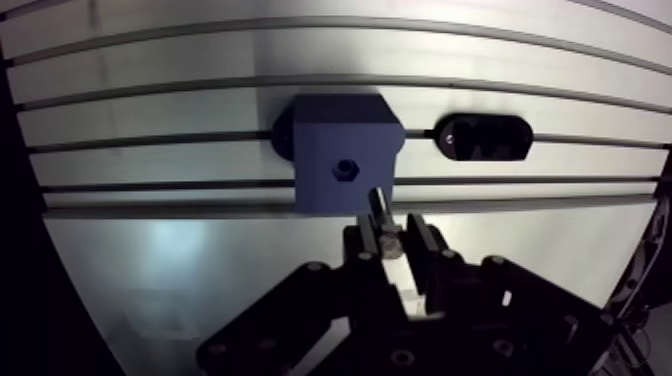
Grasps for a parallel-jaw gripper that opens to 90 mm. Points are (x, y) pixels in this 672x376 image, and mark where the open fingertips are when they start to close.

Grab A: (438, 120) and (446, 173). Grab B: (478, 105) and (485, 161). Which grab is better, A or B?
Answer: B

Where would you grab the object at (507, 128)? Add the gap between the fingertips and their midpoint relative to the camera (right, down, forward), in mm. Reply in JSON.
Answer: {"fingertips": [[483, 163], [502, 107]], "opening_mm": 59, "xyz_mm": [162, -53, 336]}

